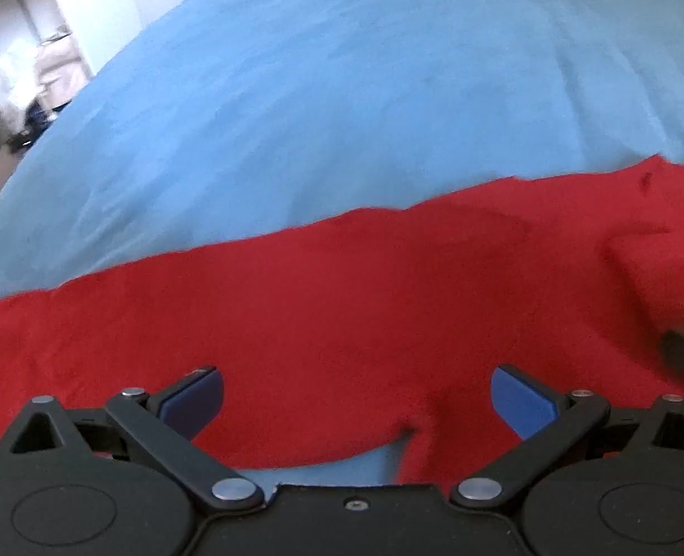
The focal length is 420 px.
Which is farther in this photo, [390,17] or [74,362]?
[390,17]

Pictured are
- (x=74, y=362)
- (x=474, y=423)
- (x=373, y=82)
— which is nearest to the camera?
(x=474, y=423)

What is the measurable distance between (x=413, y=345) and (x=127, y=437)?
0.15 meters

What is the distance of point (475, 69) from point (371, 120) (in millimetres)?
132

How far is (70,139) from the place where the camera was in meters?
0.35

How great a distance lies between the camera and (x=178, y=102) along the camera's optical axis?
0.35m

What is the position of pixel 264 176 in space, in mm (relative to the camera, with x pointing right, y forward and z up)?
(-55, 284, 71)

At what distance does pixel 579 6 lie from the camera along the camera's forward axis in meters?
0.45

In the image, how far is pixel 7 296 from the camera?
245 mm

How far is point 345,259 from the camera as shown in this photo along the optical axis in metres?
0.24

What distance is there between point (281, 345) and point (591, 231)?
20.1 cm

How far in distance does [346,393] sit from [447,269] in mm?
88

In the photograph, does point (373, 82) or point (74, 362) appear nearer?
point (74, 362)

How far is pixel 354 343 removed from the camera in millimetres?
209

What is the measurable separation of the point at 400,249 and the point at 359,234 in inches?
1.06

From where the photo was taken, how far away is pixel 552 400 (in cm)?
9.4

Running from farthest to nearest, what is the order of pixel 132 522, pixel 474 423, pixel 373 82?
pixel 373 82, pixel 474 423, pixel 132 522

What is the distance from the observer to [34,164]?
1.111 ft

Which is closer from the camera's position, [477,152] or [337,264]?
[337,264]

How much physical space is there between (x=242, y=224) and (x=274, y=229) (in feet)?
0.08

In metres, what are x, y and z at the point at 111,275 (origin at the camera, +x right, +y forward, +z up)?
(-0.156, 0.249, 0.001)

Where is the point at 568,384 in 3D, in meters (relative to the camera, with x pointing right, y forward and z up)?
(0.112, 0.180, -0.054)

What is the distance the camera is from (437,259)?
0.23 m
